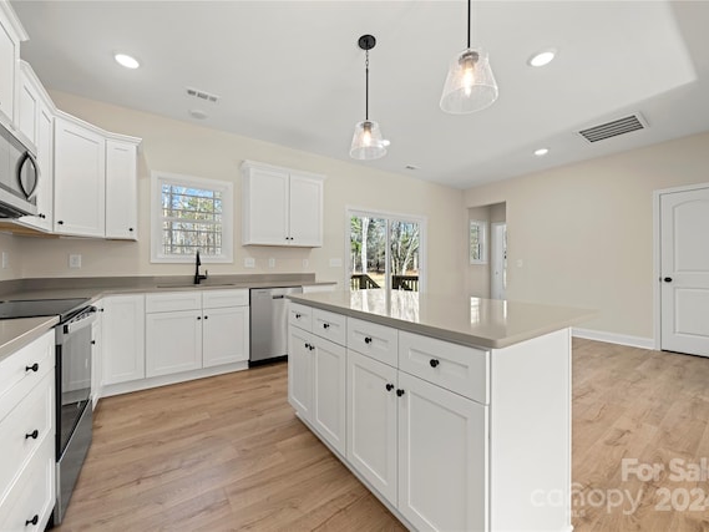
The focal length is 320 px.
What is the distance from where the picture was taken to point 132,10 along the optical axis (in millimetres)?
1977

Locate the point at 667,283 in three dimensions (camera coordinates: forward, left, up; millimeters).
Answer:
(4064, -3961, -222)

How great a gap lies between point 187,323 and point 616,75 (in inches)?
170

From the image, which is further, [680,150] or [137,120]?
[680,150]

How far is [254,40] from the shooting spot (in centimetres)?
226

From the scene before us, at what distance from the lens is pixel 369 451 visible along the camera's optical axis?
1503 mm

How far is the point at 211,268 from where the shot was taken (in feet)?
12.1

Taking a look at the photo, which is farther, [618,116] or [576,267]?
[576,267]

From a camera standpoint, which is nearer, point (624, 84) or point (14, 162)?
point (14, 162)

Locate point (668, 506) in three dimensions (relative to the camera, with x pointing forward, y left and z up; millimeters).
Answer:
(1510, -1478, -1133)

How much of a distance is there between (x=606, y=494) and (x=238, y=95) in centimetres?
385

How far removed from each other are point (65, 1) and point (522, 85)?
10.9ft

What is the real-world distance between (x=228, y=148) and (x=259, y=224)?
101 centimetres

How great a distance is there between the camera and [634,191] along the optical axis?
4309mm

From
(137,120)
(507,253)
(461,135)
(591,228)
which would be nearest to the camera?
(137,120)

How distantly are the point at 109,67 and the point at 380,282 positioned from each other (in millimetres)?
4279

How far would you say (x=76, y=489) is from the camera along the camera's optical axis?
1.58m

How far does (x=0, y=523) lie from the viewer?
3.07 ft

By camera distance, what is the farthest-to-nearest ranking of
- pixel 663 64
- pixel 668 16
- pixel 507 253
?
pixel 507 253 → pixel 663 64 → pixel 668 16

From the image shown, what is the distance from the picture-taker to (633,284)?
14.2 feet

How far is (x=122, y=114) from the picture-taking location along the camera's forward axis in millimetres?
3176

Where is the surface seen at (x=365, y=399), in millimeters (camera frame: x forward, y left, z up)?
(1524, -53, -640)

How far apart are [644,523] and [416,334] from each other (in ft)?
4.44
